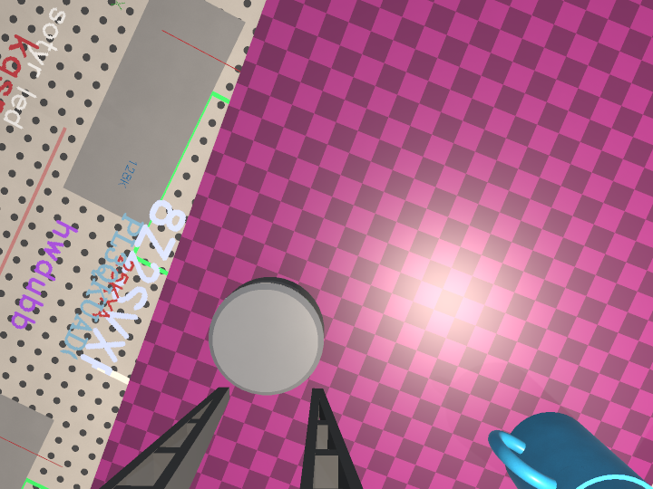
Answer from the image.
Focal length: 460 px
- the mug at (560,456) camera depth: 12.5 inches
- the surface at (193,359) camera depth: 14.6 inches
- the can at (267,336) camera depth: 13.1 inches
